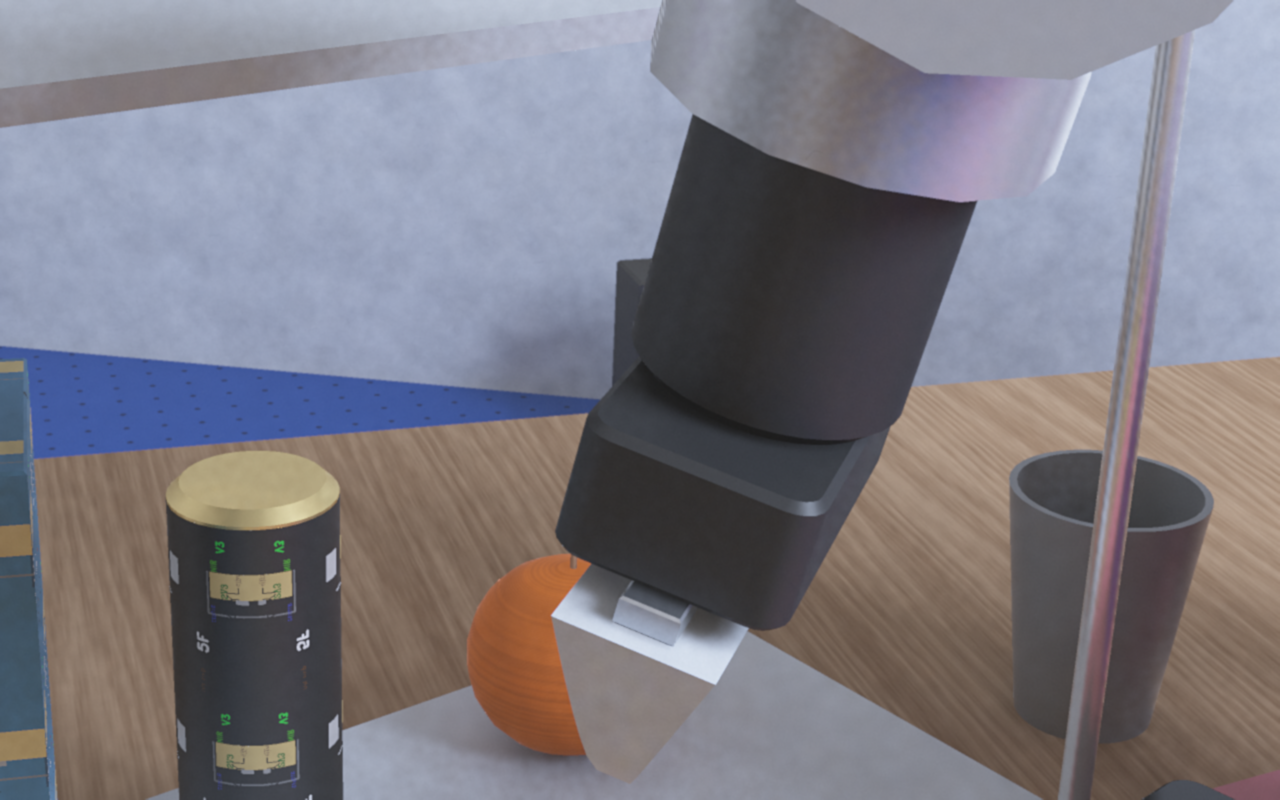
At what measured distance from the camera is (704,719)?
0.803 metres

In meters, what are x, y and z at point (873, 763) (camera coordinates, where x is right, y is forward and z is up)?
(0.085, 0.778, -0.132)

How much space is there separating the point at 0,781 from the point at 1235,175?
103.73 inches

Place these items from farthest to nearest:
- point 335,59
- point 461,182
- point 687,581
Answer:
point 461,182 → point 335,59 → point 687,581

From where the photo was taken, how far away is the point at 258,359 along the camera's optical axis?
10.606 ft

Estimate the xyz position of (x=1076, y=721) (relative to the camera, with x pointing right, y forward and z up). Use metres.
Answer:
(0.149, 0.732, -0.110)

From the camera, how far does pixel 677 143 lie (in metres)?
3.021

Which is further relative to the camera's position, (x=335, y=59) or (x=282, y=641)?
(x=282, y=641)

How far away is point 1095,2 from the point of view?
31.5 cm

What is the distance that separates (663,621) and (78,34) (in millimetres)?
190

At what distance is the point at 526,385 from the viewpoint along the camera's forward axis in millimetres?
3187

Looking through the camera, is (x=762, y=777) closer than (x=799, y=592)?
No

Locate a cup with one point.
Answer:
(1062,576)

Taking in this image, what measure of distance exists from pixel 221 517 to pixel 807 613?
1.097 ft

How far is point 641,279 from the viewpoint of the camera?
2.738 m

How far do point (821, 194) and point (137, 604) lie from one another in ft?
1.939

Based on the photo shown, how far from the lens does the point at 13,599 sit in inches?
19.40

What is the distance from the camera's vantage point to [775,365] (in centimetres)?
37.7
